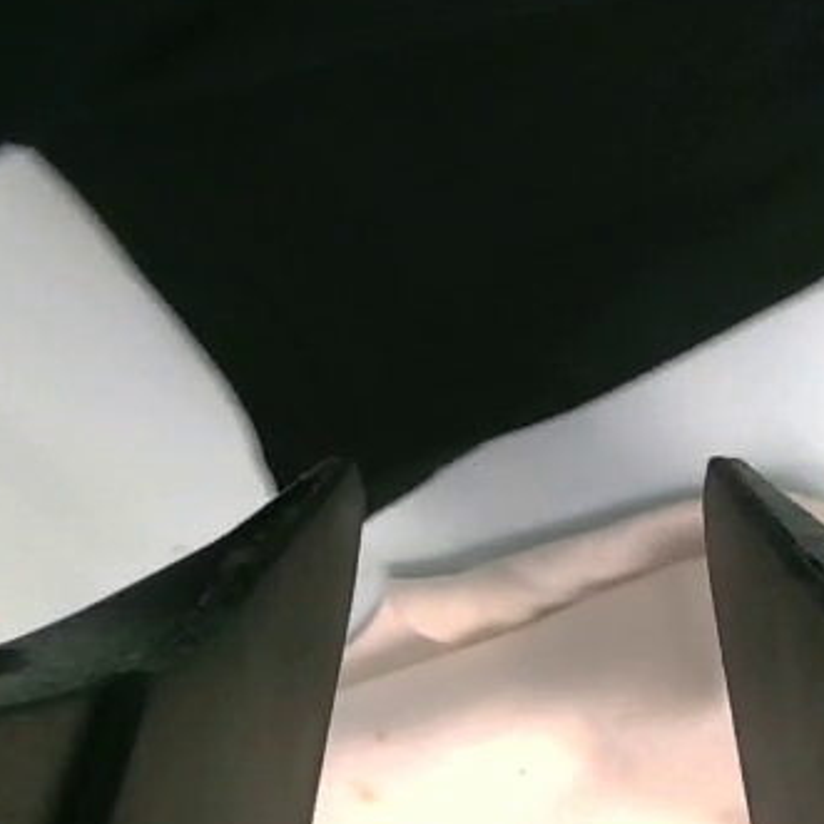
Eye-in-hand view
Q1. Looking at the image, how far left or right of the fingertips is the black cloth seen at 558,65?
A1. Right by 0.2 inches

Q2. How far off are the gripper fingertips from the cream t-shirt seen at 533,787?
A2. 4.1 inches

